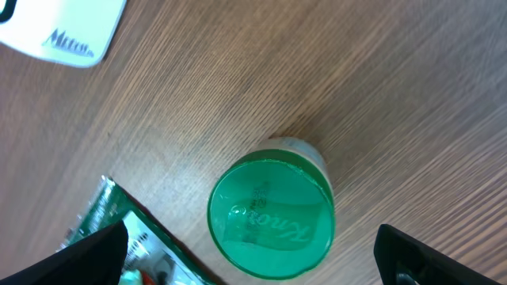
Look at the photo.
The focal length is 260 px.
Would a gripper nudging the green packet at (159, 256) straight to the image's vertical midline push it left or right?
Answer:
Right
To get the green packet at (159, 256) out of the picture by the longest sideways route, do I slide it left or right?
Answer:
Right
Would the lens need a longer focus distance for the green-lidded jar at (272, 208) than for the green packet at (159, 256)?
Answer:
No
